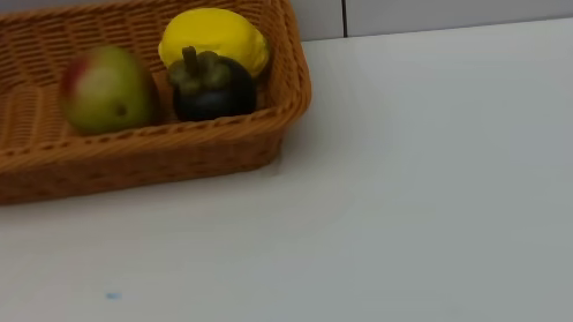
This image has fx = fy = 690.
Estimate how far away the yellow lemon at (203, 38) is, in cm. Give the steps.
True size ≈ 8.5 cm
Endpoints: (164, 34), (268, 46)
Size in pixels = √((268 − 164)² + (46 − 34)²) = 105 px
Depth = focal length × true size ÷ size in pixels = 690 × 8.5 ÷ 105 = 55.9 cm
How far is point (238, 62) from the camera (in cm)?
54.6
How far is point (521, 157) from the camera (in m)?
0.542
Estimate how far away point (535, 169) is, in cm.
53.3
